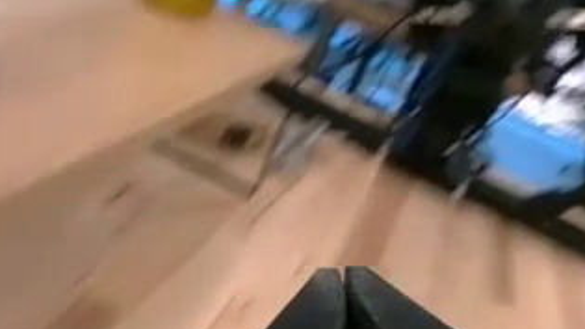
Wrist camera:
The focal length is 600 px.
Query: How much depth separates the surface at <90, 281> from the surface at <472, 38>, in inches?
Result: 7.7
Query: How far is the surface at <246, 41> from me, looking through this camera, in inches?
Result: 17.3
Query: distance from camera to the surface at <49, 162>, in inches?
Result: 8.2
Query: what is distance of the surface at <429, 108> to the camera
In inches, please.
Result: 29.2
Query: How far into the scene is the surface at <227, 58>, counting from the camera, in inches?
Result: 15.2
